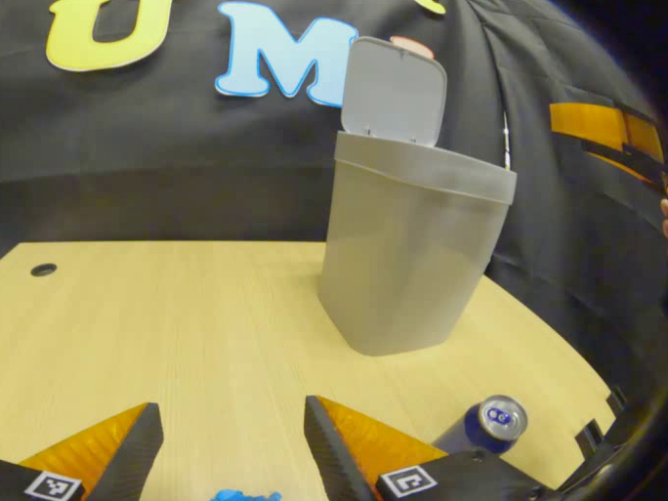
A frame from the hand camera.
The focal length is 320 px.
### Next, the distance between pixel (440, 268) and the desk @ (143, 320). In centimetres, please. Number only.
40

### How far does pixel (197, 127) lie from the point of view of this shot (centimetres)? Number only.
61

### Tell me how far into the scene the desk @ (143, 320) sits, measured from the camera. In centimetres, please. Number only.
36

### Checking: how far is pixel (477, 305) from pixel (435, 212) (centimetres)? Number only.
40

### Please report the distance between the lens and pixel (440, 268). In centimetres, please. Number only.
38

